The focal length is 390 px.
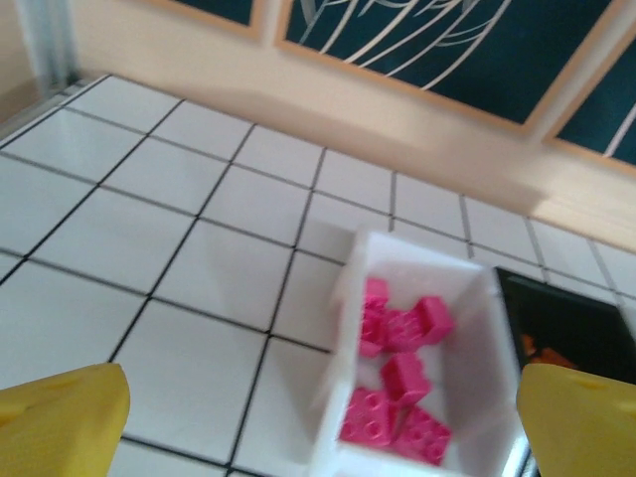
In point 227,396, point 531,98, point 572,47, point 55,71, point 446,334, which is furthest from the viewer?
point 55,71

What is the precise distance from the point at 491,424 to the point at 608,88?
0.404 meters

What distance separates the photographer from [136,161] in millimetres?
414

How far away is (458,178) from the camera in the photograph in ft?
1.767

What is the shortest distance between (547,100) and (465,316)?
0.974 ft

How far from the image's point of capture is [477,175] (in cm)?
53.2

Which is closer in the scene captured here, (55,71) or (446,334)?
(446,334)

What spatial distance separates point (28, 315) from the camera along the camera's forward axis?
274mm

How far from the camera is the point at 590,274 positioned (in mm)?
498

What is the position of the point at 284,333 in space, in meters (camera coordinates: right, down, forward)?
(-0.026, 0.076, 0.321)

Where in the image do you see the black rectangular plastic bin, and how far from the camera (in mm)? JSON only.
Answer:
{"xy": [568, 316], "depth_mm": 341}

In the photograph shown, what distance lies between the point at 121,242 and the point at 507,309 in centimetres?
32.0

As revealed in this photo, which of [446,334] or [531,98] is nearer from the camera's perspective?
[446,334]

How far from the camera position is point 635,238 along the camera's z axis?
0.555 m

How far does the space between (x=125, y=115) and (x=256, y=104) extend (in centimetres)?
16.0

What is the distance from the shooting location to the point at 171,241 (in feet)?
1.158

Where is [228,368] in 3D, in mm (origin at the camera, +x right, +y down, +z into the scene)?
(-65, 94, 289)

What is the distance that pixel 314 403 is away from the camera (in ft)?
0.939
